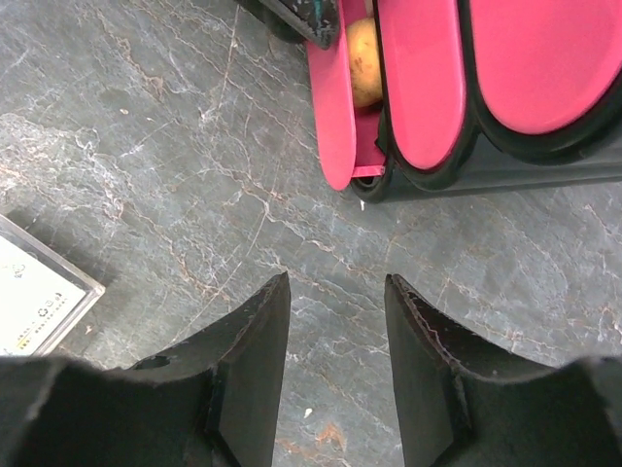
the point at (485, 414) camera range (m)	0.048
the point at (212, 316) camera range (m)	0.227
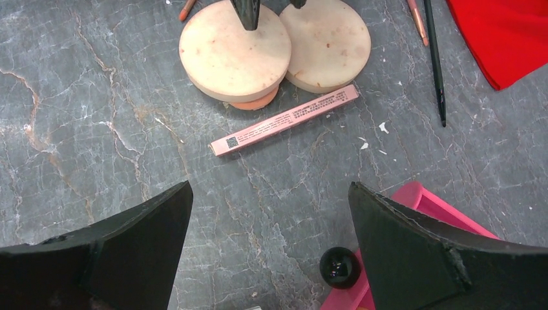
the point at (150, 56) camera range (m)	0.246
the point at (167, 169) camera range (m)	0.236
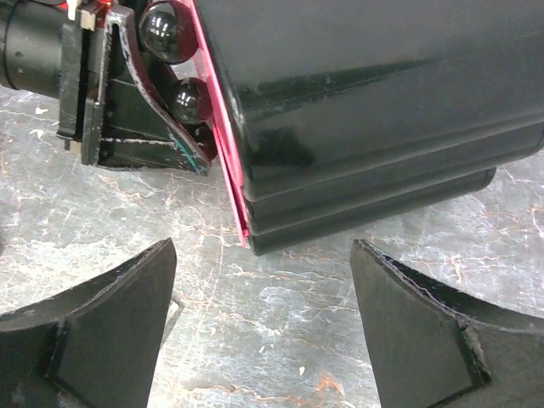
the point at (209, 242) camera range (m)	0.304
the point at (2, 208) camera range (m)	0.310
